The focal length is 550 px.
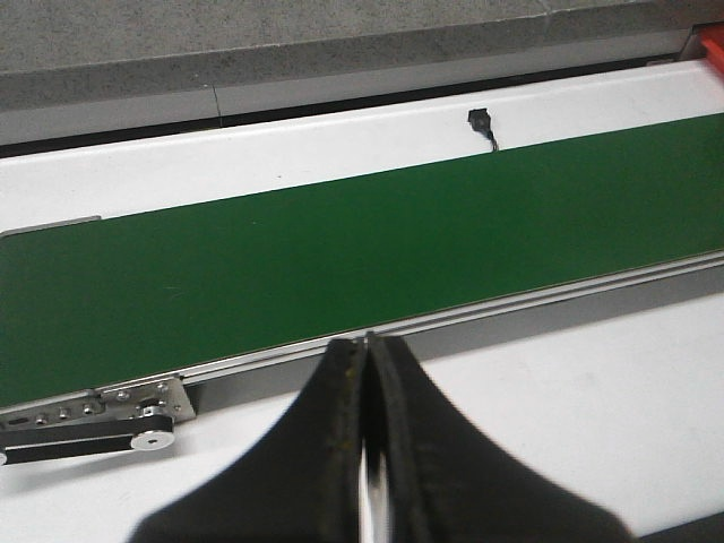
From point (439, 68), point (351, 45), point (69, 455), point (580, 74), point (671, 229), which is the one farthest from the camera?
point (580, 74)

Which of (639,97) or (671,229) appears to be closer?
(671,229)

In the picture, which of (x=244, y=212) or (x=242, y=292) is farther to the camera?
(x=244, y=212)

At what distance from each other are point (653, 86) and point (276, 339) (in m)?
0.576

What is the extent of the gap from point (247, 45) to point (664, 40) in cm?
51.0

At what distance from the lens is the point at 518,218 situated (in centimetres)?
45.0

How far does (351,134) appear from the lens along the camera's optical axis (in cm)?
62.3

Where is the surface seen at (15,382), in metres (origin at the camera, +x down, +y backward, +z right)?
(0.087, -0.358, -0.222)

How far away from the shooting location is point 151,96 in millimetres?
581

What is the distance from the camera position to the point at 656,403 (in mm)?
424

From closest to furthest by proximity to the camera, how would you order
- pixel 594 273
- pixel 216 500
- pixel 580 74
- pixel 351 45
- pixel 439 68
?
pixel 216 500, pixel 594 273, pixel 351 45, pixel 439 68, pixel 580 74

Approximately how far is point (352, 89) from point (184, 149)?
0.198 meters

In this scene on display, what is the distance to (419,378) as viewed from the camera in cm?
9.9

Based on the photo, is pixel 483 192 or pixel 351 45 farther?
pixel 351 45

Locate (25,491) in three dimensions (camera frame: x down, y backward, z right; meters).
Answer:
(0.167, -0.381, -0.231)

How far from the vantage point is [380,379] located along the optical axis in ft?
0.328

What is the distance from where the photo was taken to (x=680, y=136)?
1.694 feet

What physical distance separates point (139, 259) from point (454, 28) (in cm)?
39.6

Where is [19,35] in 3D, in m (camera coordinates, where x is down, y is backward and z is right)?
(-0.213, -0.564, -0.347)

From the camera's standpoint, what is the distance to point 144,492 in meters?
0.382

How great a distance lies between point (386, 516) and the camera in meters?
0.085

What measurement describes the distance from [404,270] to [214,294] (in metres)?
0.141

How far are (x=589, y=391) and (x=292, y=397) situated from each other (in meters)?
0.229
